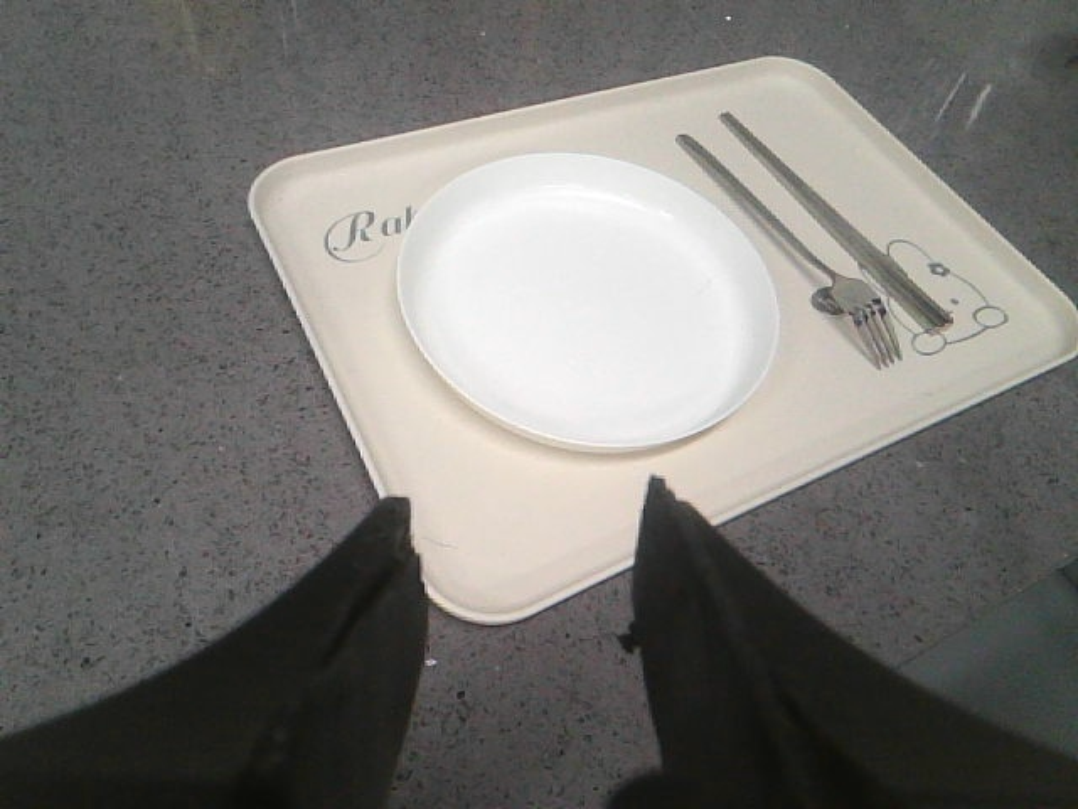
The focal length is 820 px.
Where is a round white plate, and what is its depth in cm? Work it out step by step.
Pixel: (585, 299)
Edges: (399, 255), (774, 349)
Apparent size = √((774 - 399)² + (349 - 255)²) = 387 px
True size ≈ 18.1 cm
Depth = focal length · true size / apparent size = 820 · 18.1 / 387 = 38.4 cm
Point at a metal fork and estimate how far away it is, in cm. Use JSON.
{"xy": [854, 299], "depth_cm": 42.7}
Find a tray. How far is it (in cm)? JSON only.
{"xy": [522, 521], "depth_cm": 33.5}
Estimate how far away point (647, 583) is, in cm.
12.0
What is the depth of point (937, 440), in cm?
38.7
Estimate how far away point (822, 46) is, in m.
0.573
